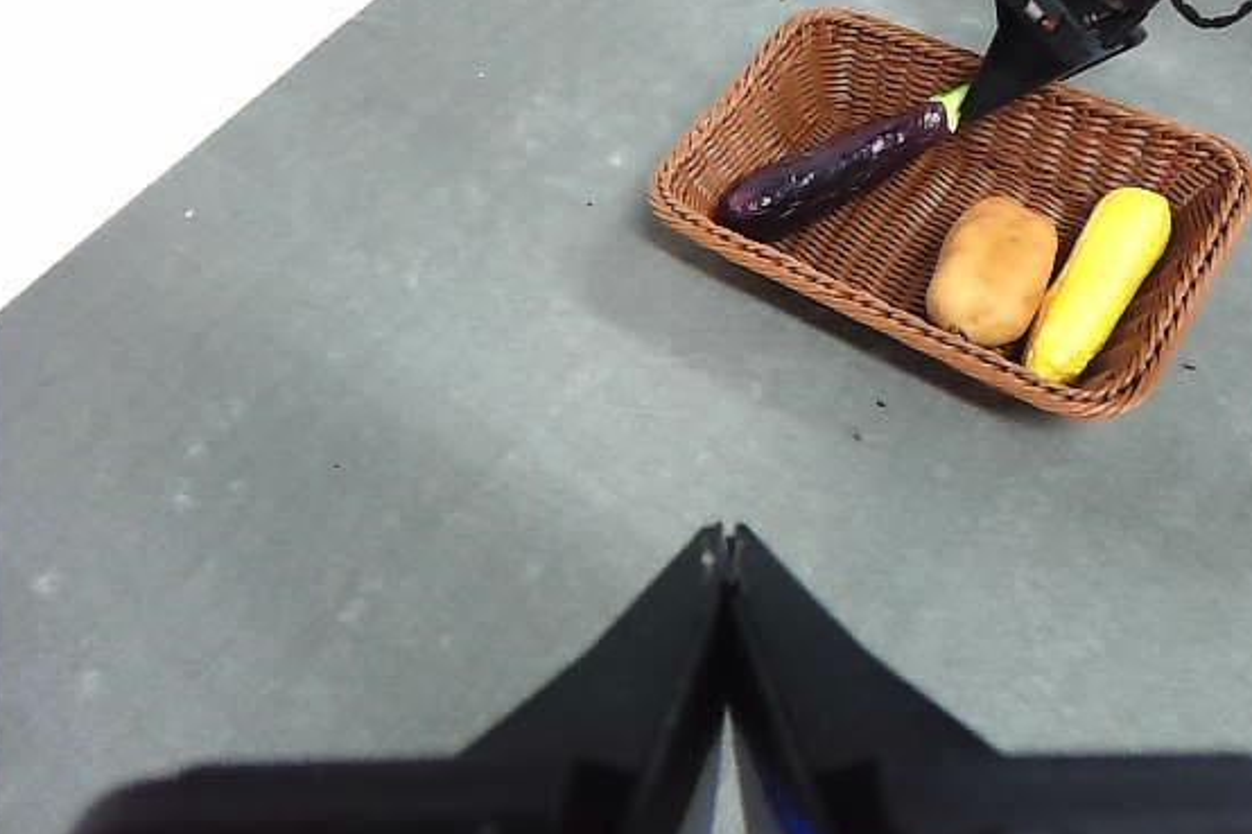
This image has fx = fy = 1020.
What's the depth to the yellow corn cob? A rough figure will do.
=> 54 centimeters.
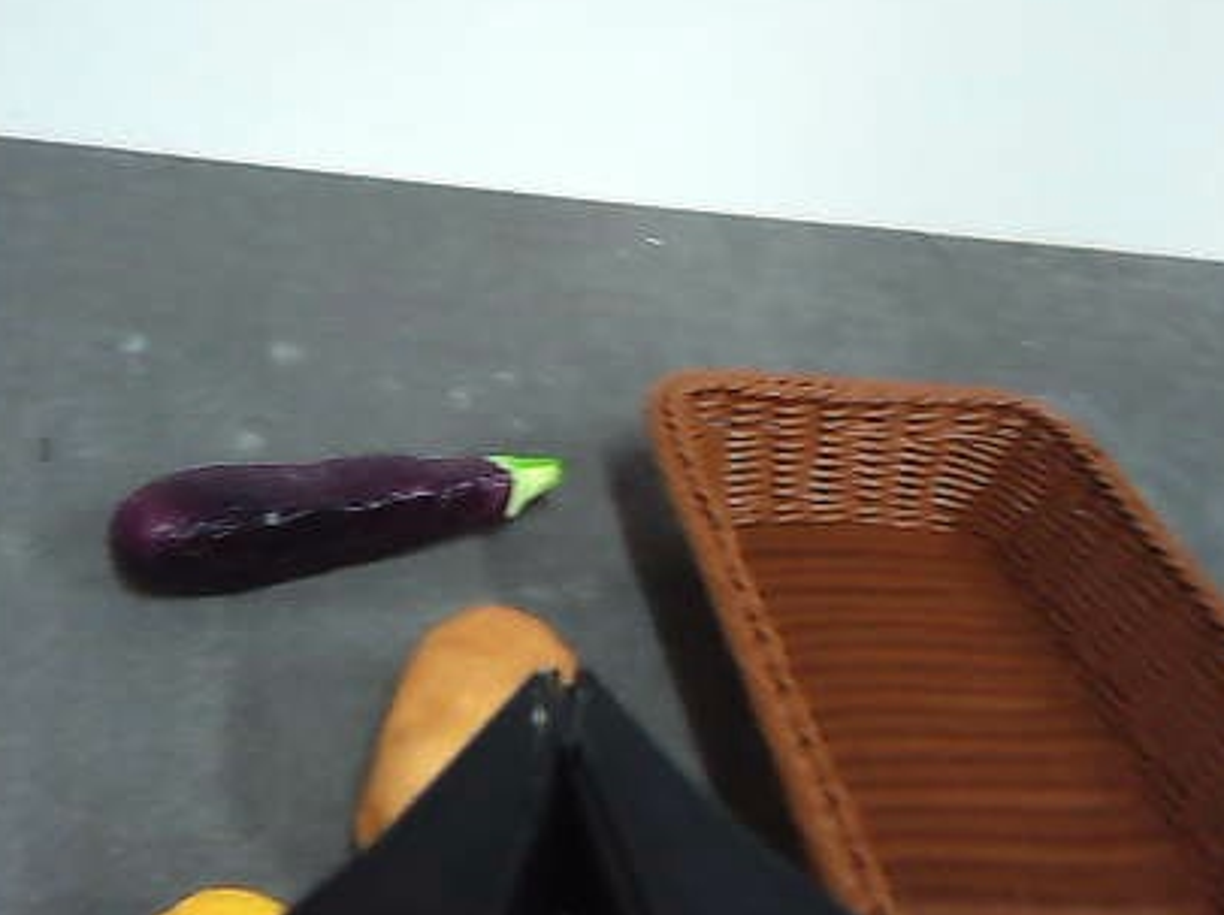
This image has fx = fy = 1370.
What's the depth to the purple eggplant? A rough figure will do.
=> 46 centimeters.
